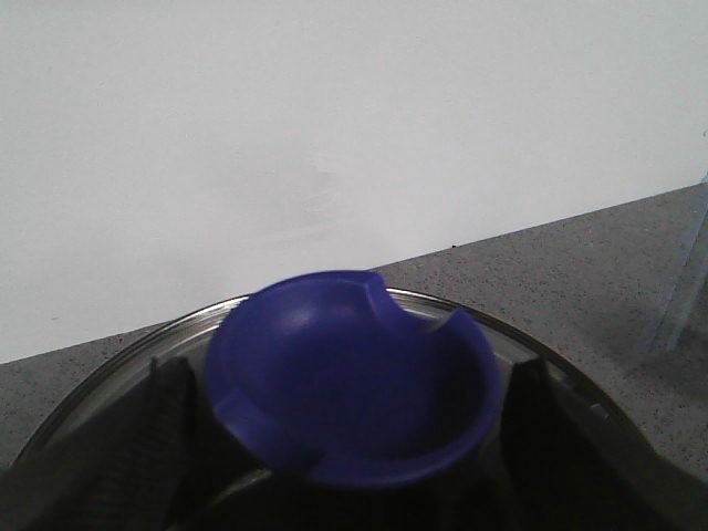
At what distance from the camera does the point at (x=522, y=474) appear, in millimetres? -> Looks like 105 mm.
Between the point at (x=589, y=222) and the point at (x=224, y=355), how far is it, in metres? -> 0.519 m or so.
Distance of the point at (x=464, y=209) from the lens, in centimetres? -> 49.0 cm or so.
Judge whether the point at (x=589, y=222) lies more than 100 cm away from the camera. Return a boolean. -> false
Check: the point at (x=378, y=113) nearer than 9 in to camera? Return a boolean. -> false
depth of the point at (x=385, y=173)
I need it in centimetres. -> Its depth is about 42.9 cm.
